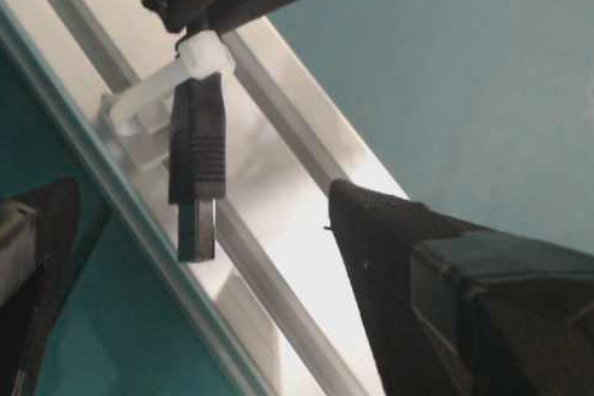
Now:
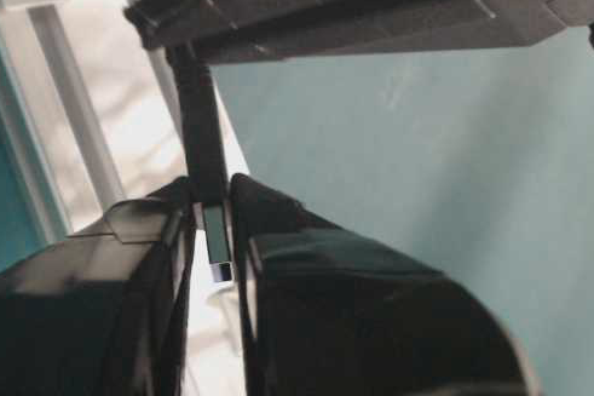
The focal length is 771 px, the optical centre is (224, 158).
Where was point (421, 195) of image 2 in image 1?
out of view
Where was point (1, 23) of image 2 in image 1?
[139, 187]
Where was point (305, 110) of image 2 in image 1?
[503, 162]
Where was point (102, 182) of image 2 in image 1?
[296, 328]
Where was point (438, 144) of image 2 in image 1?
out of view
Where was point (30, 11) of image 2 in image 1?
[166, 162]
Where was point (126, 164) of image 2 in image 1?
[317, 299]
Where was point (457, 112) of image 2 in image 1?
out of view
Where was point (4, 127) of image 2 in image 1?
[175, 292]
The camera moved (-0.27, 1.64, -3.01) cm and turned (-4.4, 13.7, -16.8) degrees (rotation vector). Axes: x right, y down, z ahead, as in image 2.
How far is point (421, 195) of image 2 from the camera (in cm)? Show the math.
Same point in image 1: out of view, so can't triangulate
Depth ~ 29.6 cm
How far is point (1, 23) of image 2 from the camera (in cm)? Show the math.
Same point in image 1: (139, 187)
Lens distortion: small
With the camera's turn undone = (139, 187) rotated by (4.4, -13.7, 16.8) degrees = (-50, 73)
Disparity in x = -50 - 1 = -51 px
Pixels from centre = -50 - 224 = -274 px
Depth = (focal length * move right - pixels from centre * move ahead) / disparity = (771 * (-0.27) - (-274) * (-3.01)) / (-51) = (-208.17 - 824.74) / (-51) = -1032.91 / (-51) = 20.3 cm
